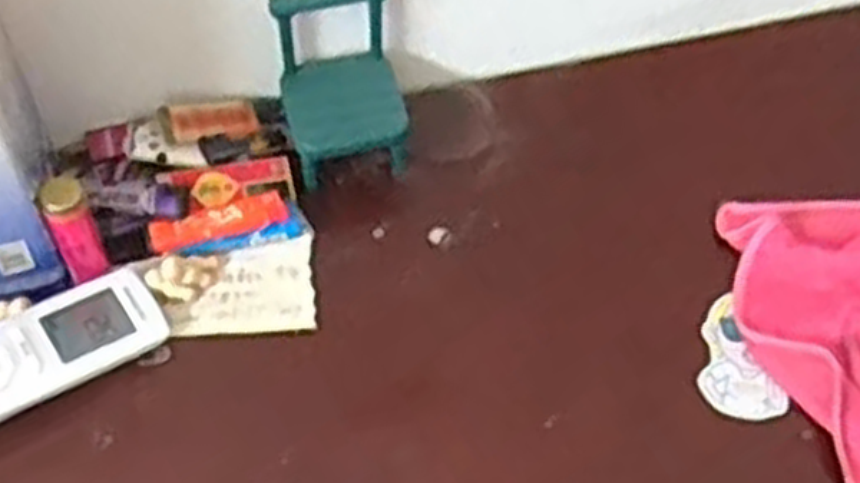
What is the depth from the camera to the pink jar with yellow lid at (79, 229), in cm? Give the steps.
Edge pixels: (53, 176), (94, 279)
Physical span parallel to the image plane ≈ 5.9 cm
Apparent span = √((94 - 53)² + (279 - 176)²) = 111 px
Focal length ≈ 1130 px
Distance from the camera = focal length × physical span / apparent span = 1130 × 5.9 / 111 = 60.1 cm
